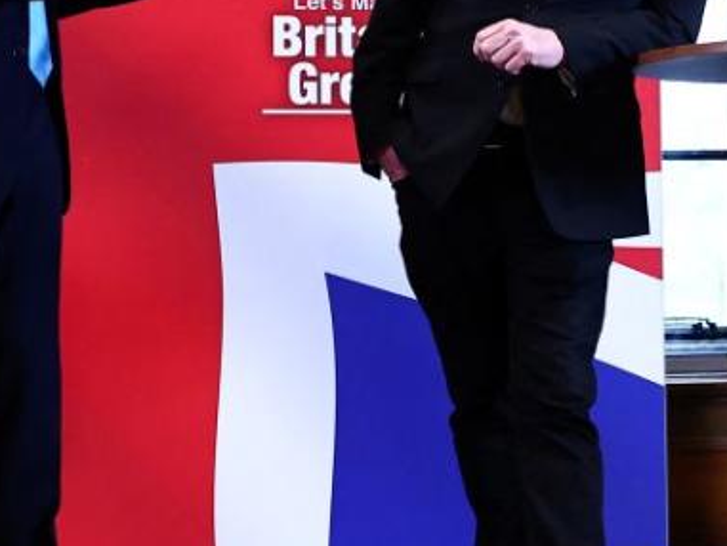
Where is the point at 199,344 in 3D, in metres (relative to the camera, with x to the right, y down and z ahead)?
(-0.34, 0.15, 3.32)

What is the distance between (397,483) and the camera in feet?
11.2

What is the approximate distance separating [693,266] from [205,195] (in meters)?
1.51

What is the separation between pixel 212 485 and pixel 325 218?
593mm

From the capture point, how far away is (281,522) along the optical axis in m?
3.36

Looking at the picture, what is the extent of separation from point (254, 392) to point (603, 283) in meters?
1.17

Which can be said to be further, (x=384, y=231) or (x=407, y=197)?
(x=384, y=231)

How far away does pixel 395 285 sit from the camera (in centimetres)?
340

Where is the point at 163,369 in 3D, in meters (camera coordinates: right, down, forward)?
(-0.41, 0.20, 3.31)

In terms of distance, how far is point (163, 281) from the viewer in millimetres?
3308

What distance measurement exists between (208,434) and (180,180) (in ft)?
1.71

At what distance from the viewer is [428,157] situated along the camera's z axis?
2295mm

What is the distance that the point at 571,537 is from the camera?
2196mm

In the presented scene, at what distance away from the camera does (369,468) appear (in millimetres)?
3389

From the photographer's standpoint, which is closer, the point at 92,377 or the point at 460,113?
the point at 460,113

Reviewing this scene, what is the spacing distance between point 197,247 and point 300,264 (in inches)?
8.5

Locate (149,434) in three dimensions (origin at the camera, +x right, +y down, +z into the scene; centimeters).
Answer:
(-44, 33, 332)

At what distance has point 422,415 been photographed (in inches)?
135

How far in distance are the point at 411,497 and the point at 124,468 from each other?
0.59m

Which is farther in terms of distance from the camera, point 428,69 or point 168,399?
point 168,399

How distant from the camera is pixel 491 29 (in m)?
2.11
